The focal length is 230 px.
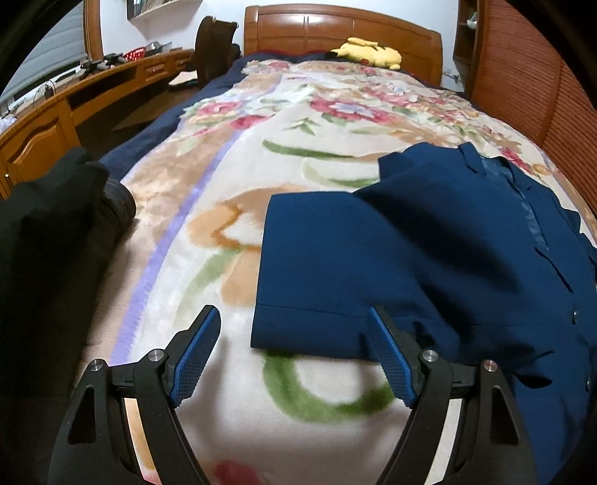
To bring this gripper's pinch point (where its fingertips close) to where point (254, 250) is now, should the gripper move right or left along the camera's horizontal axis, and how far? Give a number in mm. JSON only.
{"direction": "left", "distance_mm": 28}

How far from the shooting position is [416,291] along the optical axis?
13.9 cm

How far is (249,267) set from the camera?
0.535ft

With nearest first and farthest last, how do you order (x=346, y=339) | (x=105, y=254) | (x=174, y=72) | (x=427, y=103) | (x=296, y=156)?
1. (x=346, y=339)
2. (x=105, y=254)
3. (x=296, y=156)
4. (x=427, y=103)
5. (x=174, y=72)

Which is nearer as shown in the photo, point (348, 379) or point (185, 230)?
point (348, 379)

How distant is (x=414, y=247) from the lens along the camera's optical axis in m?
0.154

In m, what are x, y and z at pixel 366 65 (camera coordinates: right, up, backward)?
(0.452, 1.120, -0.990)

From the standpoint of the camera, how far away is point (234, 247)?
0.575ft

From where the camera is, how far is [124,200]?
176 millimetres

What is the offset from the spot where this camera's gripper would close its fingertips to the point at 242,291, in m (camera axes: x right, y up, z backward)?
(-0.033, 0.008, -0.020)

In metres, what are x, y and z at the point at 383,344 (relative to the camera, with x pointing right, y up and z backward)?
(0.039, -0.039, -0.087)

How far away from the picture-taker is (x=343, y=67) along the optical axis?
0.941m

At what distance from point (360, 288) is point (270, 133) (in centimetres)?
28.0

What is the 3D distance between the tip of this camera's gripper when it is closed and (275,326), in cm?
1.2

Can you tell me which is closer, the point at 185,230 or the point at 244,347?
the point at 244,347

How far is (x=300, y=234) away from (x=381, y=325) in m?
0.094

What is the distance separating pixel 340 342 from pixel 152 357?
0.098 meters

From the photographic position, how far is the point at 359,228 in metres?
0.165

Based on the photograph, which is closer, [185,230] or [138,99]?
[185,230]

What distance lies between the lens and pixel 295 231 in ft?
0.556

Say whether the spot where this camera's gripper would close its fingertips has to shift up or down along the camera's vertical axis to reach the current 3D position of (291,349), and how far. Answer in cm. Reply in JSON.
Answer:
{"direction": "down", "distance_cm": 2.1}

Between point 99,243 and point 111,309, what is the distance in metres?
0.058

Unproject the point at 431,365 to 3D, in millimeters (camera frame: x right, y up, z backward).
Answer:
(49, -40, -63)

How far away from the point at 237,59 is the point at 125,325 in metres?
1.559

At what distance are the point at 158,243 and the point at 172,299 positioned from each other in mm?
63

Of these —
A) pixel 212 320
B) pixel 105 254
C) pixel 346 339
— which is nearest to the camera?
pixel 212 320

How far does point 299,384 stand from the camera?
0.114 m
